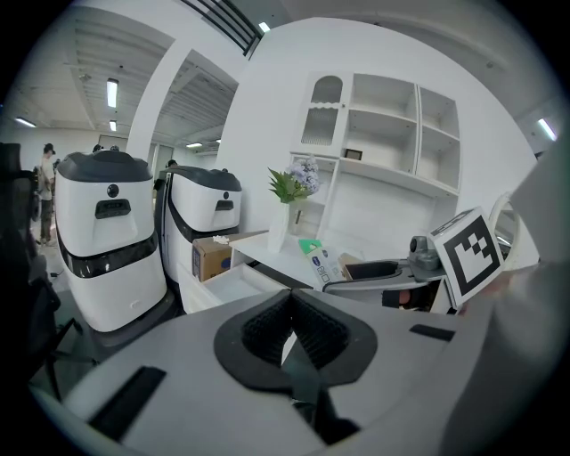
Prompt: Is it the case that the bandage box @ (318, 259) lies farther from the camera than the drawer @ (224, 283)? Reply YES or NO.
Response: NO

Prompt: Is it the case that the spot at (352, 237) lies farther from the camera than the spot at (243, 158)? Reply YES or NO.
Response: NO

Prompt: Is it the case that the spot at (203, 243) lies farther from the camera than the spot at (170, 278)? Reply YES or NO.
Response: NO

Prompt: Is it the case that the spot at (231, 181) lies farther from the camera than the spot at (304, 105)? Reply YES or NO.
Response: YES

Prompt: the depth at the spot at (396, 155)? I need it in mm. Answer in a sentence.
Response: It's roughly 688 mm from the lens.

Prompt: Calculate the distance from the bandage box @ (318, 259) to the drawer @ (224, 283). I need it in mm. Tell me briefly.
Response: Around 522 mm.

